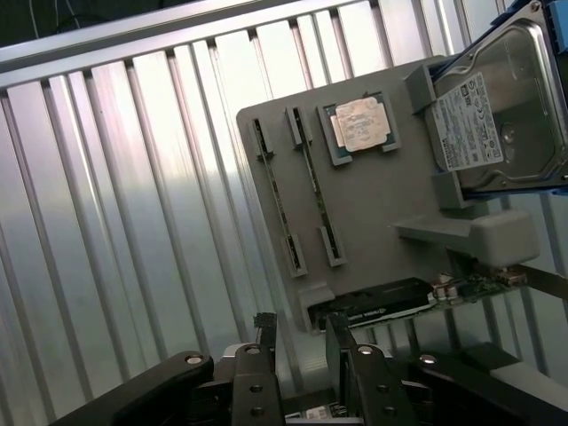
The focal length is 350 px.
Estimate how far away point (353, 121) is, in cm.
31.0
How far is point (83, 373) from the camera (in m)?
0.33
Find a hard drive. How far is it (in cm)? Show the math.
Pixel: (495, 120)
Opposite edges: (481, 40), (511, 190)
Apparent size = sqrt((511 - 481)**2 + (190 - 40)**2) = 153 px
Physical size ~ 10.0 cm
Depth = focal length * physical size / apparent size = 350 * 10.0 / 153 = 22.9 cm
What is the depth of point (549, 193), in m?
0.21
